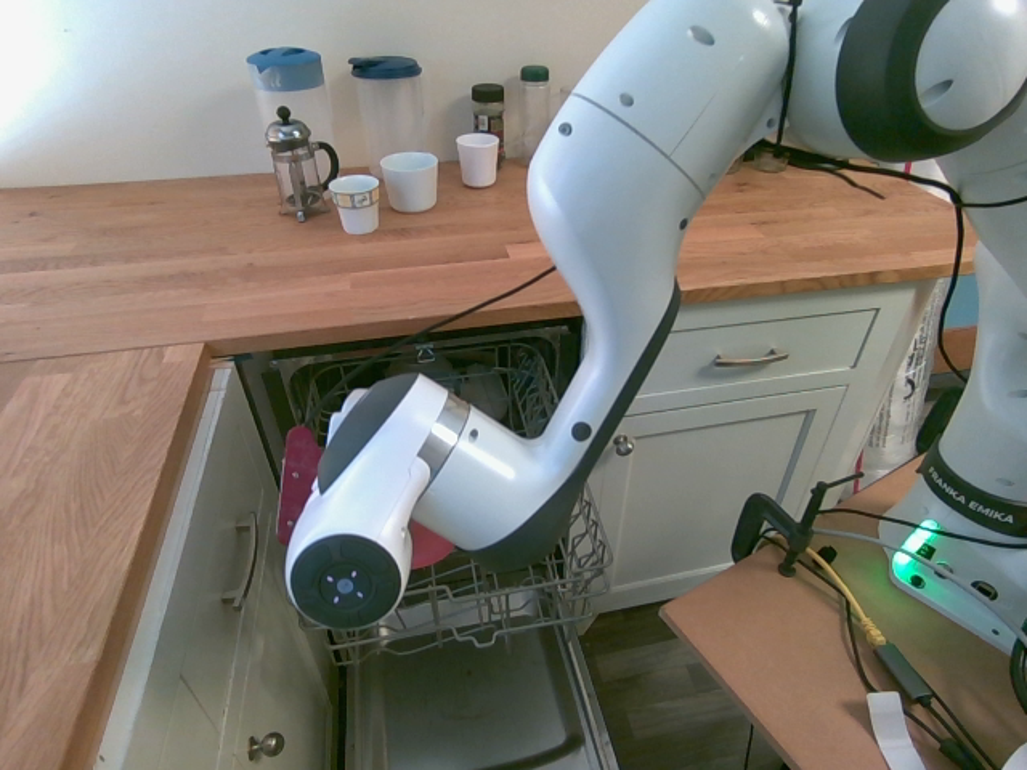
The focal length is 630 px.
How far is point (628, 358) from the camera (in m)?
0.409
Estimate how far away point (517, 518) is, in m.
0.443
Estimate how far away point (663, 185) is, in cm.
34.9
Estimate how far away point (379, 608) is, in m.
0.399
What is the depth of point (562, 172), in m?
0.358
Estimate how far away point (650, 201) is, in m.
0.353
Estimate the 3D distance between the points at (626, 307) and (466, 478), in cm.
15.9
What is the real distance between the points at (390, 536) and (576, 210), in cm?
23.0
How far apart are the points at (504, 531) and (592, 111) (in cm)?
27.8
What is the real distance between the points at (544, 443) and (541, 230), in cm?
16.0
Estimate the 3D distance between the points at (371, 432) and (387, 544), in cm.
7.6
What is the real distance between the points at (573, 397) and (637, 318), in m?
0.081
